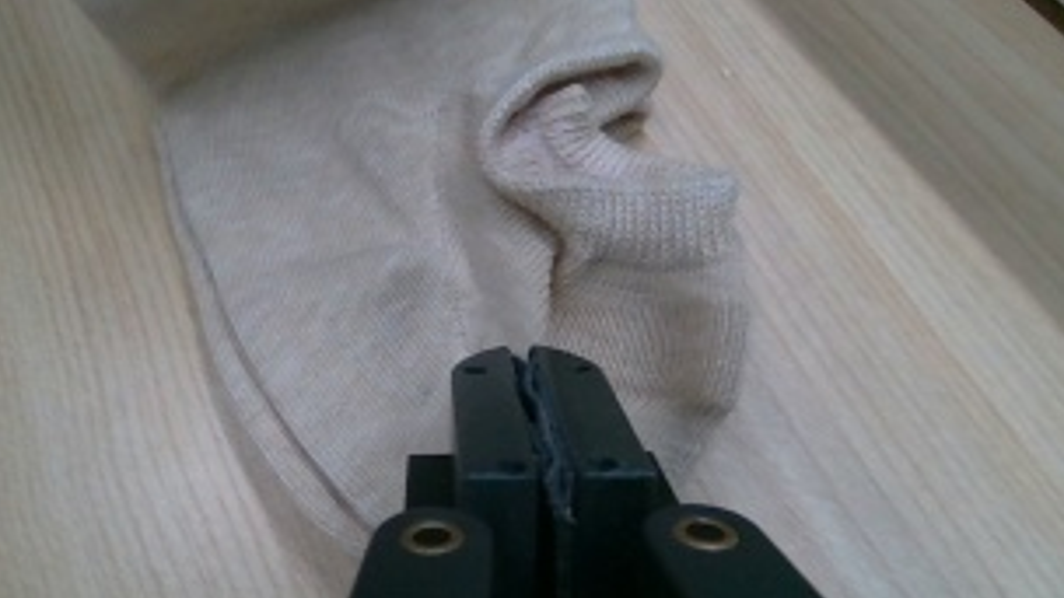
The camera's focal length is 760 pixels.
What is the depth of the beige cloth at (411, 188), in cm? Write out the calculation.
Real size ≈ 8.2 cm
Endpoints: (194, 275), (649, 94)
Size in pixels = √((649 - 194)² + (275 - 94)²) = 490 px
Distance from the camera = focal length × real size / size in pixels = 760 × 8.2 / 490 = 12.7 cm
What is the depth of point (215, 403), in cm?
12.1
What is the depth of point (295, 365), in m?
0.12
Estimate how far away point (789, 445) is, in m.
0.12
